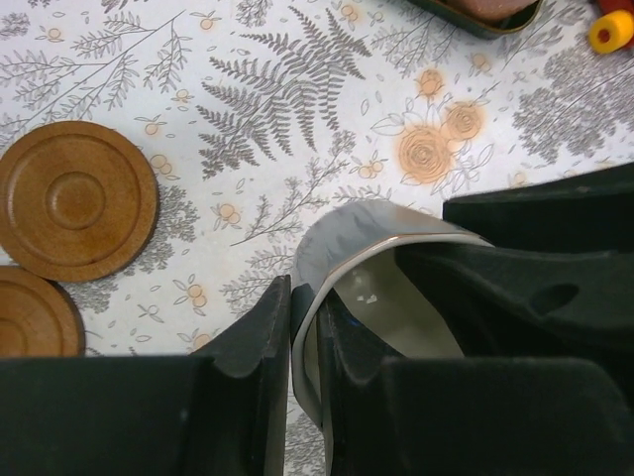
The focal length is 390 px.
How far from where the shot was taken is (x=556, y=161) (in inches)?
11.87

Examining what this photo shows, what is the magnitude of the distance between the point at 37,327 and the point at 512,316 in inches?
11.17

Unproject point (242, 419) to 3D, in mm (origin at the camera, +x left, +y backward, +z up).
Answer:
(9, -52, -24)

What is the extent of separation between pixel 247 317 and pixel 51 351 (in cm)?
22.4

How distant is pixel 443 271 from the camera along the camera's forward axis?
0.115 metres

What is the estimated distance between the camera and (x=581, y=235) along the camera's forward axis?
0.098 m

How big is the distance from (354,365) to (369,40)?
0.938 feet

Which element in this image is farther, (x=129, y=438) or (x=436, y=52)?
(x=436, y=52)

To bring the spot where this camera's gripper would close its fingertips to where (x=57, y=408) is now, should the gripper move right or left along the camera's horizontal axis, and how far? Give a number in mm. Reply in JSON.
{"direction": "left", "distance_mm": 19}

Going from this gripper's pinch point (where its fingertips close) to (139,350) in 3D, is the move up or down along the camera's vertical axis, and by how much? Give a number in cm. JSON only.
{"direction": "down", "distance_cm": 5.8}

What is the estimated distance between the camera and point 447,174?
29.3 centimetres

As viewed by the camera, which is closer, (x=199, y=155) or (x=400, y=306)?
(x=400, y=306)

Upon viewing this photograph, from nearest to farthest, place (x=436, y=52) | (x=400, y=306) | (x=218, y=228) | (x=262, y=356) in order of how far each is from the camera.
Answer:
(x=262, y=356), (x=400, y=306), (x=218, y=228), (x=436, y=52)

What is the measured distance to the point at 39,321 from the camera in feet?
0.838

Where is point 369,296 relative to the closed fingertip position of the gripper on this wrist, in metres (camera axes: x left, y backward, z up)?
(-0.028, -0.026, -0.007)

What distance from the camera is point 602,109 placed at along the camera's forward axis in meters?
0.307

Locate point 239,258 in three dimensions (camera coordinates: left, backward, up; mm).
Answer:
(50, -277, -12)

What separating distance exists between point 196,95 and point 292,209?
10.8 centimetres

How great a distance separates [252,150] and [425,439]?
0.269 meters

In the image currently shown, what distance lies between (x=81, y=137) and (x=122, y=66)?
60 mm

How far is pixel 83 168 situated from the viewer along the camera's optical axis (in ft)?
0.864

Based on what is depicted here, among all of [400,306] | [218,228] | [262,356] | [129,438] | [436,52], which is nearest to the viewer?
[129,438]

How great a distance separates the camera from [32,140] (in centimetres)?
25.8

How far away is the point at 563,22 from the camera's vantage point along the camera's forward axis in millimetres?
307

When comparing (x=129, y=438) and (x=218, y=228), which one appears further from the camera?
(x=218, y=228)

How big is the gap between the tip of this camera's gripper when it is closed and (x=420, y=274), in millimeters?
44

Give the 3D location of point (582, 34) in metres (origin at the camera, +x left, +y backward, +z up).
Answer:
(-0.220, -0.308, 0.166)
